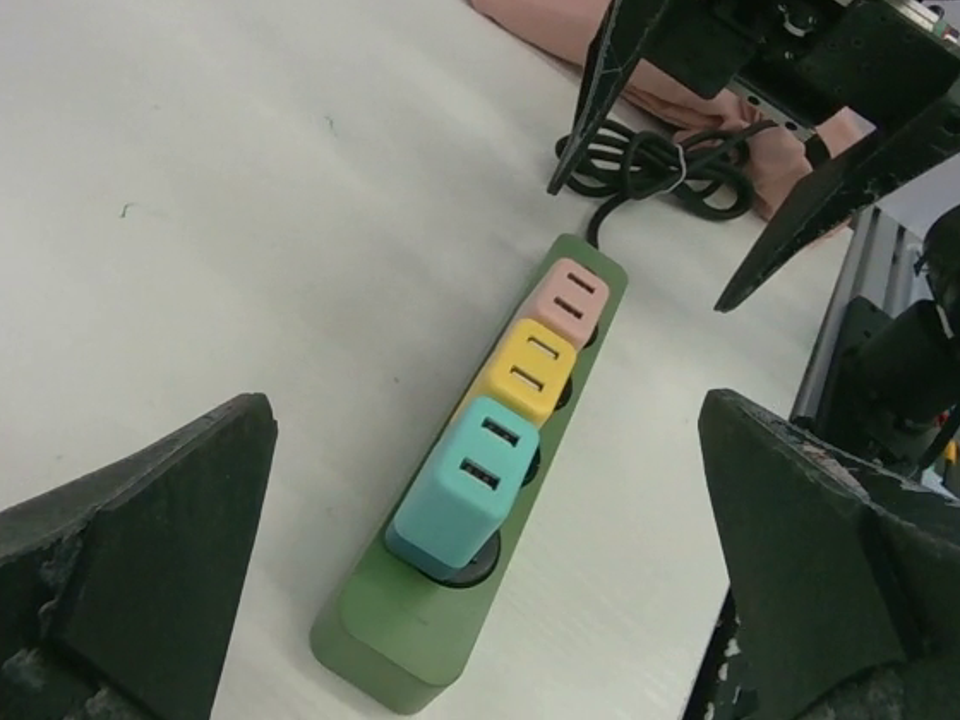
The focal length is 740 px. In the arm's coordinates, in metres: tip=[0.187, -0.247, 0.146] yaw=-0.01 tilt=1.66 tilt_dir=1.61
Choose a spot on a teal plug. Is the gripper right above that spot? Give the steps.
Teal plug: at (451, 513)
Going straight down, the gripper lands at: (340, 616)
Error right in the picture ≈ 0.019 m
Error up in the picture ≈ 0.017 m
Picture right, in the arm's axes = (cos(yaw), sin(yaw)) = (cos(-0.01), sin(-0.01)) = (1.000, -0.010)
Picture up, in the arm's axes = (-sin(yaw), cos(yaw)) = (0.010, 1.000)
Move = error right × picture right + error up × picture up = 0.019 × (1.000, -0.010) + 0.017 × (0.010, 1.000) = (0.019, 0.017) m
New position = tip + move = (0.187, -0.247) + (0.019, 0.017) = (0.206, -0.230) m
Distance to move = √(0.019² + 0.017²) = 0.025 m
Lined up (within 0.02 m)? 0.025 ≥ 0.02, so no
